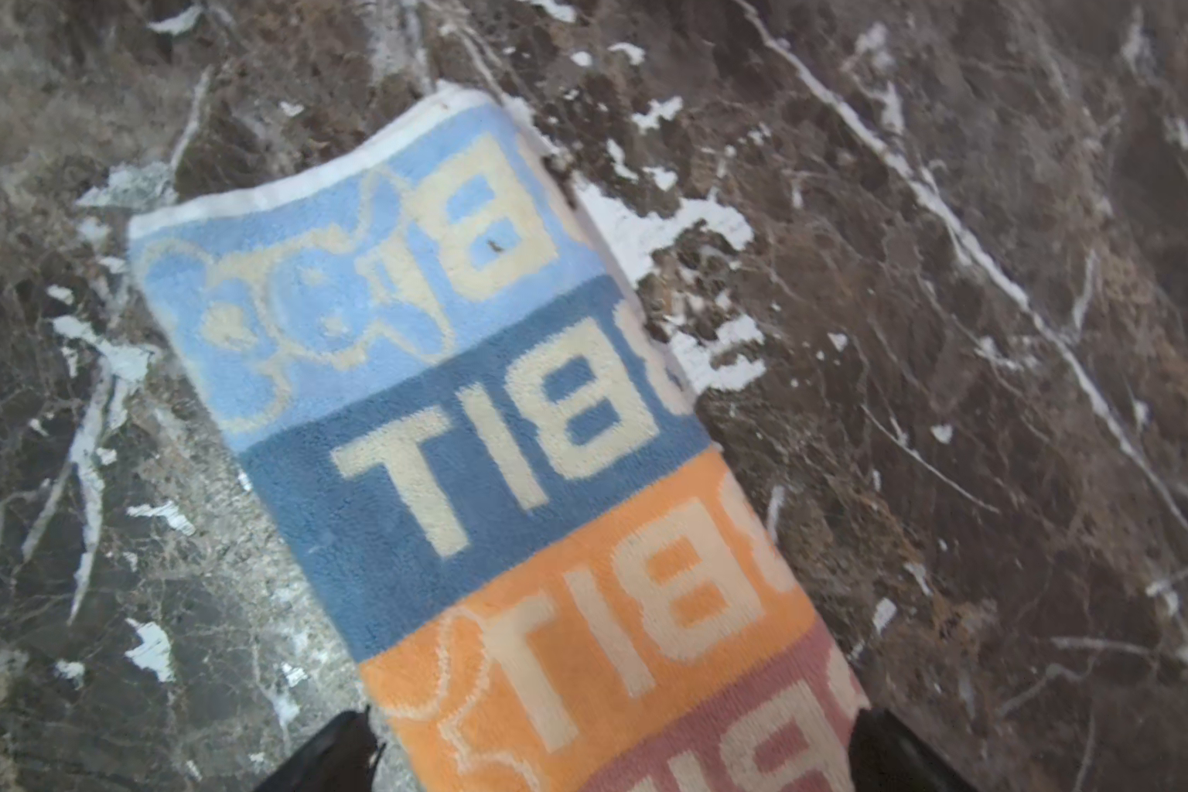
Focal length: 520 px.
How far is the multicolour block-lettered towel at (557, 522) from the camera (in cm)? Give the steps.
True span ≈ 11.8 cm
Edge pixels: (345, 641), (708, 438)
Apparent span = √((708 - 345)² + (641 - 438)²) = 416 px
Distance = focal length · true span / apparent span = 520 · 11.8 / 416 = 14.8 cm
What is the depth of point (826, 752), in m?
0.158
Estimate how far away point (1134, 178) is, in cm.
22.1
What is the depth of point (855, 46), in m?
0.209
